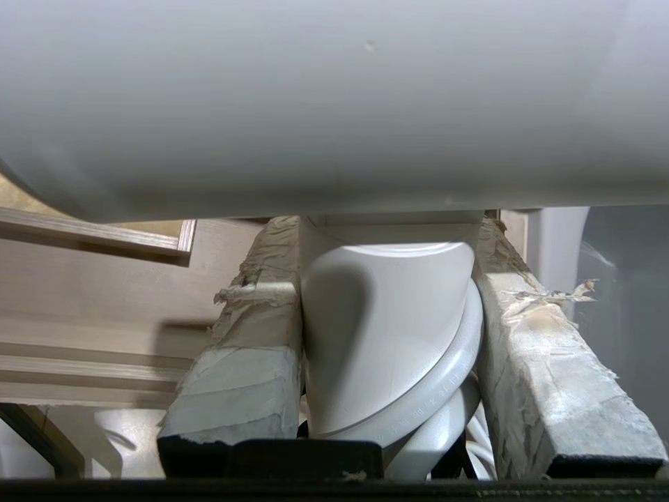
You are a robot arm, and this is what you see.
Of the light-brown drawer at column 38, row 292 and the surface at column 632, row 320, is the latter farther from the camera? True or false? -> True.
Of the surface at column 184, row 332 and the surface at column 597, row 259, is the latter farther from the camera? True or false? -> True.
Of the surface at column 218, row 284 and the surface at column 104, row 467, is the latter farther from the camera? True or false? -> True.
Estimate the distance that separates the surface at column 597, row 259 and the surface at column 132, row 320. Report lengths in centimetres. Leave out the unit. -> 101.0
Between the light-brown drawer at column 38, row 292 and the surface at column 632, row 320, what's the distance, in centimetres? Leave out the unit. -> 121.2
Checking: how far is the surface at column 132, row 320 from my camera right now, in centimetres? Leave out the unit. -> 68.2
How far off is the surface at column 205, row 278 from whoever took this picture, in centimetres? Leave out the unit. -> 72.8
